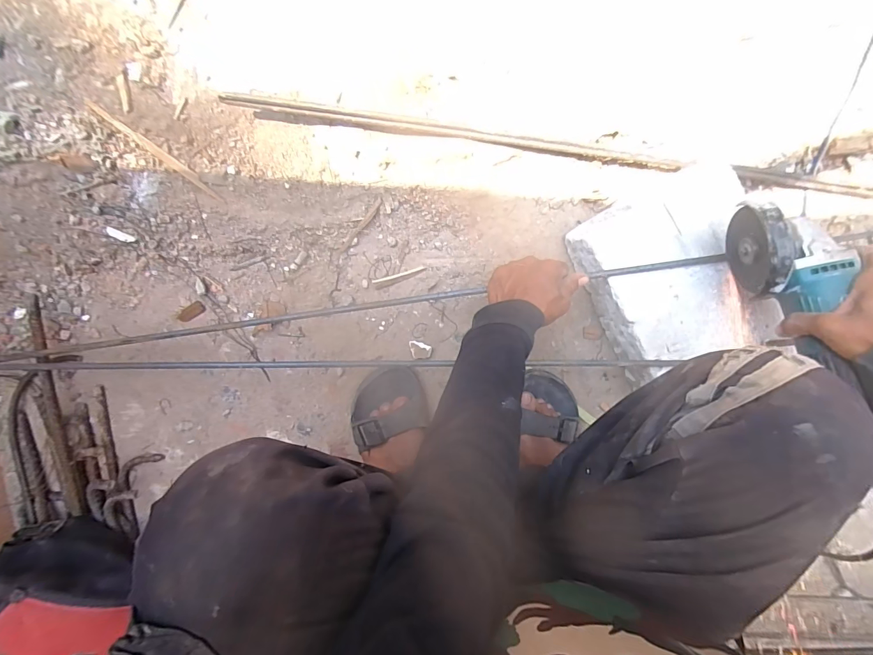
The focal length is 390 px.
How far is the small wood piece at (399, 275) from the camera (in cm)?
56.7
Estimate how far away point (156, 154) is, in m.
0.478
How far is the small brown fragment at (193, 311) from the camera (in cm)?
55.1
